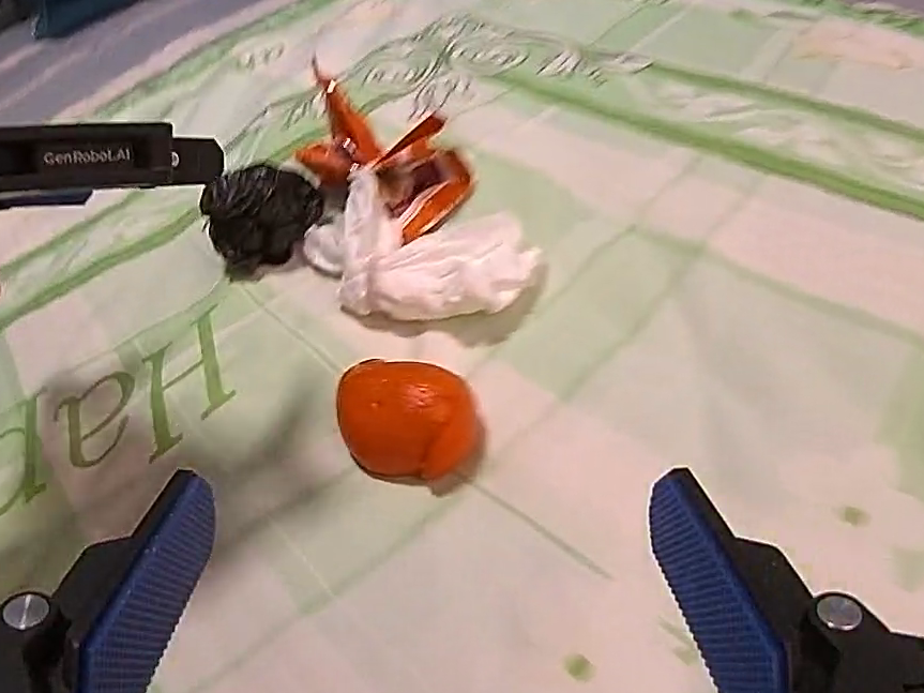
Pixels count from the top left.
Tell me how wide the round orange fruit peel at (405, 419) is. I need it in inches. 2.4 inches or so.
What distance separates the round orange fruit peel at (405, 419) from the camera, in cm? 24.8 centimeters or so.
